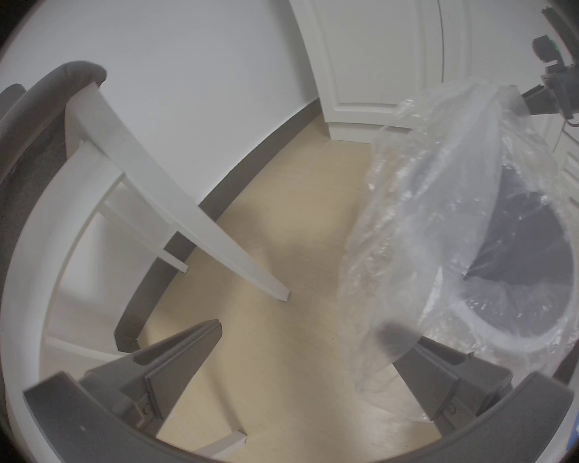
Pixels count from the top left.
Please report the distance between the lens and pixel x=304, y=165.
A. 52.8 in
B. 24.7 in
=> B. 24.7 in
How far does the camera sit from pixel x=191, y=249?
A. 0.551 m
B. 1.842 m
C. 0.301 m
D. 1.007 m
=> A. 0.551 m
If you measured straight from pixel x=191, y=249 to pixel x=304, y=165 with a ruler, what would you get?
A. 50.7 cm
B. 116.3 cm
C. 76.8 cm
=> A. 50.7 cm
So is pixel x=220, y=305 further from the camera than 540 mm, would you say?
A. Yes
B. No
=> B. No
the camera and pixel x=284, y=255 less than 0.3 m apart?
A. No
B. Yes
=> A. No
